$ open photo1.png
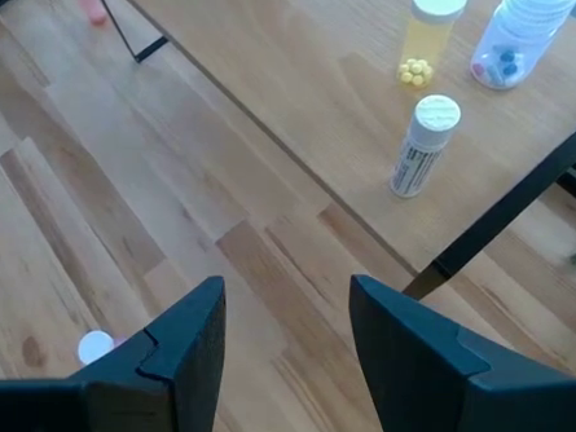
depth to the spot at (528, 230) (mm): 390
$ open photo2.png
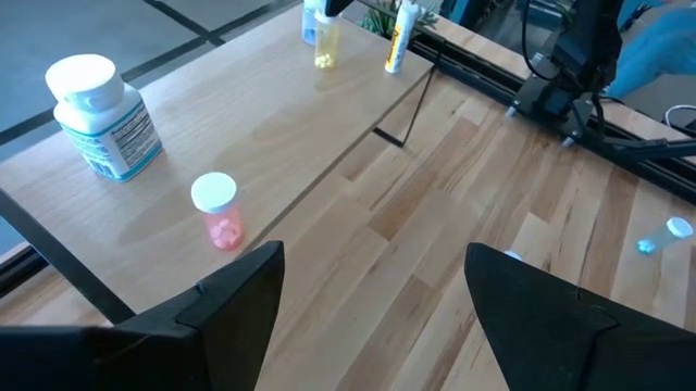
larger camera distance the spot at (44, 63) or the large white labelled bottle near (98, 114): spot at (44, 63)
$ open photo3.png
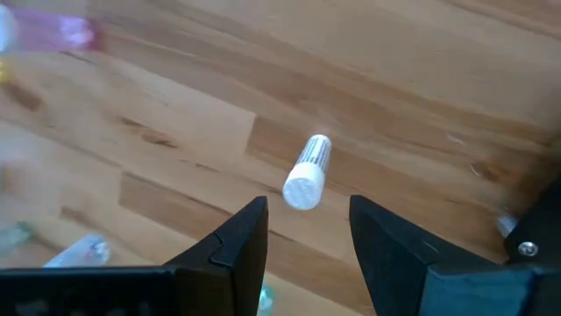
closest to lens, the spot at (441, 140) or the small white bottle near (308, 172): small white bottle near (308, 172)
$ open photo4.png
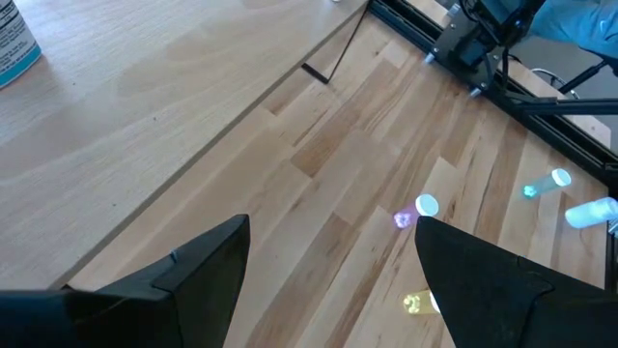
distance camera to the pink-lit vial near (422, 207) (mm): 356
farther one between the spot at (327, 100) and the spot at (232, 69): spot at (327, 100)
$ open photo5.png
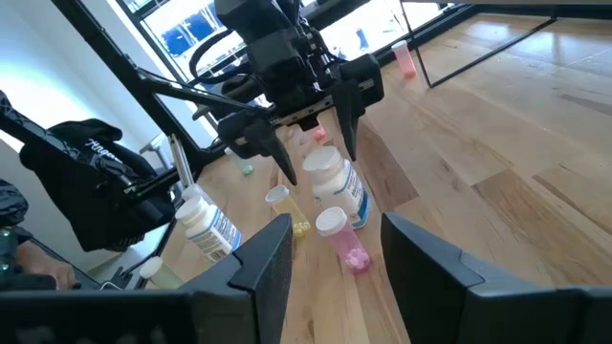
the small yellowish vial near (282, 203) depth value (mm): 337
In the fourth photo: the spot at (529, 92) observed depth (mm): 605
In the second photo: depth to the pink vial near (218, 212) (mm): 213
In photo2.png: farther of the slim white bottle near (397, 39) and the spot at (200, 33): spot at (200, 33)
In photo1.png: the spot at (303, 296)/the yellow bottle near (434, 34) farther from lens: spot at (303, 296)
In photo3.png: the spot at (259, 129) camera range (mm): 209
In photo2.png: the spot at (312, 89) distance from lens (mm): 369
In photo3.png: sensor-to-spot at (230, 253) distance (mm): 63
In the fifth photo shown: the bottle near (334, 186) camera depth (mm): 288
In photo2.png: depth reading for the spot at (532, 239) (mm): 480
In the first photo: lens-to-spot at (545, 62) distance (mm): 274
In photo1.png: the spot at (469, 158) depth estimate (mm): 253
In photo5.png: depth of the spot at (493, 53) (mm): 479
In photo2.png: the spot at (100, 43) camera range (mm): 1860
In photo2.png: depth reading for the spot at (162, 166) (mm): 291
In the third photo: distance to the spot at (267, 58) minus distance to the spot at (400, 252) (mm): 121
